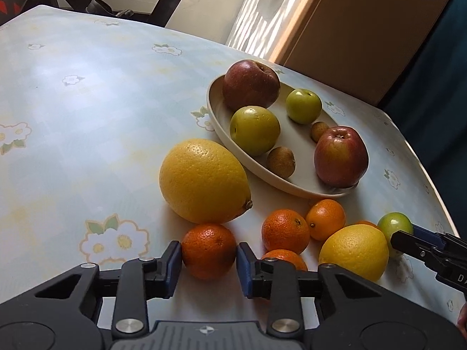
**Suppose the lens faces south horizontally: is the red apple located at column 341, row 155 more to the east or west of the image centre?**
West

**If the gripper ignored the item closer to the image's bottom edge, which of the small orange located at column 209, row 245 or the red apple would it pick?**
The red apple

**If the camera's near clipping plane were pushed steadily outward, which of the red apple or the lemon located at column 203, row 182 would get clipped first?**
The lemon

**Which statement about distance from the camera is true: the lemon is nearer or the red apple is nearer?**
The lemon is nearer

**To spot the red apple near the beginning of an edge-to-edge sweep of the photo, should the sweep begin at the right or left edge?**
Right

**If the photo were rotated 90 degrees clockwise, which would be further right: the small orange located at column 209, row 245 or the red apple?**
The red apple

